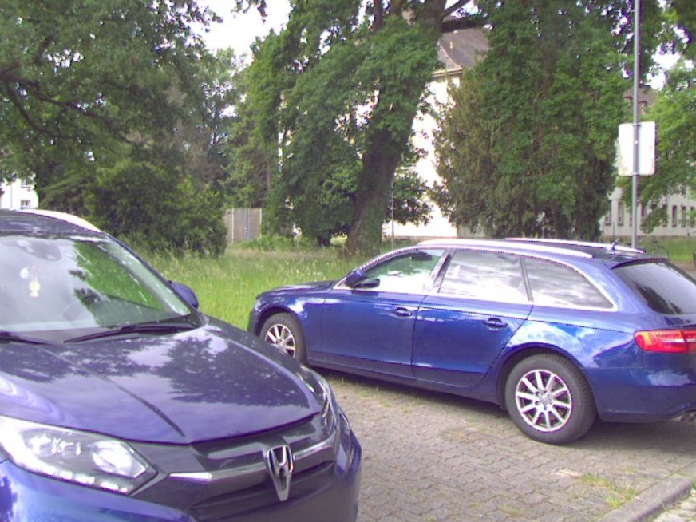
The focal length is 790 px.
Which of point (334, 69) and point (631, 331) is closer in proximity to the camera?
point (631, 331)

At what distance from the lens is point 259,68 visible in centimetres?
3101

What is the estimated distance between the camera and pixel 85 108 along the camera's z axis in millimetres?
24139

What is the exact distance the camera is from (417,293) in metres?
7.00

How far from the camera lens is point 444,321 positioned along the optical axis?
677 cm

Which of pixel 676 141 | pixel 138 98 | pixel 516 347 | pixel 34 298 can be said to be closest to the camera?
pixel 34 298

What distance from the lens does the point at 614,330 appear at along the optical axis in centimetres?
597

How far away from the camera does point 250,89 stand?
29791mm

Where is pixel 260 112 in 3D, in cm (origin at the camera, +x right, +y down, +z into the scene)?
(-327, -530, 2903)

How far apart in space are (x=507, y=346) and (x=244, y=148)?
61769 mm

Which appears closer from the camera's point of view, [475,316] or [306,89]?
[475,316]

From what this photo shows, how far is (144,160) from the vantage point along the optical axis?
2795 centimetres

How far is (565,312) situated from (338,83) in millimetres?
17428

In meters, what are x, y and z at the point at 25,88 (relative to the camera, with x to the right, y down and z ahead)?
(-9.61, -4.97, 22.34)

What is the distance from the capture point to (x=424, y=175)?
48053 millimetres

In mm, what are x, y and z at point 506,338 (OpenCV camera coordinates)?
(1194, 568, 6441)

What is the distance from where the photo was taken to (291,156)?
25.8 meters

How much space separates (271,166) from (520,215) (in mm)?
18958

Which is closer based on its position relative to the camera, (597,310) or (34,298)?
(34,298)

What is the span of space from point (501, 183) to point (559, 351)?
123 ft

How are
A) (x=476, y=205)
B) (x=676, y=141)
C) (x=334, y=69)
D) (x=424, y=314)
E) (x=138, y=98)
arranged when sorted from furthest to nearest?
(x=676, y=141) → (x=476, y=205) → (x=138, y=98) → (x=334, y=69) → (x=424, y=314)

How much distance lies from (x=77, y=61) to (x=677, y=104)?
3865cm

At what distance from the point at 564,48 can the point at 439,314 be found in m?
16.7
